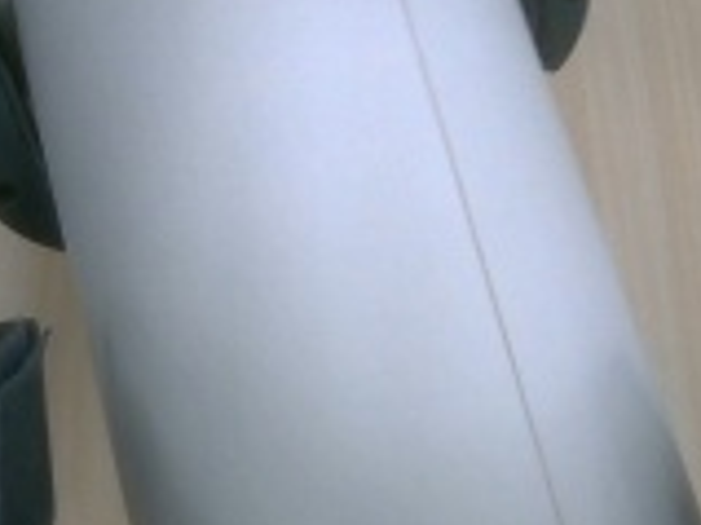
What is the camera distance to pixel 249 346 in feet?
0.26

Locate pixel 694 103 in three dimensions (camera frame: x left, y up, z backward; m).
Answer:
(-0.101, 0.047, -0.288)

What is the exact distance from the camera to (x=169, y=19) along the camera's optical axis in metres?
0.10

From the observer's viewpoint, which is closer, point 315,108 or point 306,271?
point 306,271

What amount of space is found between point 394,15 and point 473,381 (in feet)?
0.12

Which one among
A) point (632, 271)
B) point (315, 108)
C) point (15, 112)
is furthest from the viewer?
point (632, 271)

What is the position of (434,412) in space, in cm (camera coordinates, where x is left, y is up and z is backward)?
(-0.8, -1.4, -9.2)

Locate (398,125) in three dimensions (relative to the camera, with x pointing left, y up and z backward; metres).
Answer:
(-0.005, 0.013, -0.095)

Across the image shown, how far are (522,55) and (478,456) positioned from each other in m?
0.05

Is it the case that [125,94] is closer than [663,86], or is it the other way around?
[125,94]

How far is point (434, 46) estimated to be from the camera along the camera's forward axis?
10.5 cm

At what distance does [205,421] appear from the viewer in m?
0.08

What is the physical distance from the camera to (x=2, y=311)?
0.20 metres

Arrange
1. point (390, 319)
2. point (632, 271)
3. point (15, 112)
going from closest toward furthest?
1. point (390, 319)
2. point (15, 112)
3. point (632, 271)

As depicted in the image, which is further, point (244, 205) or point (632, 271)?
point (632, 271)

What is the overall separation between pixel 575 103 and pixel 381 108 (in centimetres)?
18.9

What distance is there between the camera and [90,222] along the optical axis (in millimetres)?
109

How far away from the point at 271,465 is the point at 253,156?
38 mm

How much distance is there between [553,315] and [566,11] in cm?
7.5

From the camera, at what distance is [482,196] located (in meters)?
0.09

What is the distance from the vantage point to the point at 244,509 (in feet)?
0.25

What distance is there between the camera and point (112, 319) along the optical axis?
0.09 metres
